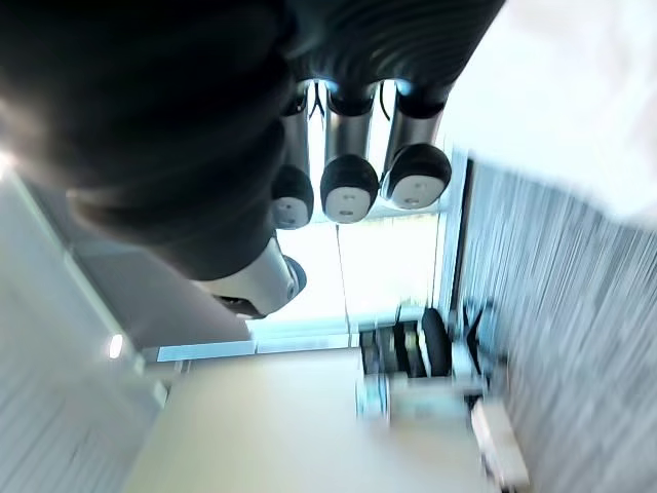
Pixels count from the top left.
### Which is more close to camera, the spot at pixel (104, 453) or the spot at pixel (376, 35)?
spot at pixel (376, 35)

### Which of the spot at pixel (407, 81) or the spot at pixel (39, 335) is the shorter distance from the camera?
spot at pixel (407, 81)

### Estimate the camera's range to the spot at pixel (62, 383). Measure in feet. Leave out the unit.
6.1

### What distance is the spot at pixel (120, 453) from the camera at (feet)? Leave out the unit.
6.9

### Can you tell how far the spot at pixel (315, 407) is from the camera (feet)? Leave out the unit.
7.0

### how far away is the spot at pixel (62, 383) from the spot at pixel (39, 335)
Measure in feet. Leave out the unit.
1.1

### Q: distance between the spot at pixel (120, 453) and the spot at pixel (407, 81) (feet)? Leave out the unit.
9.2

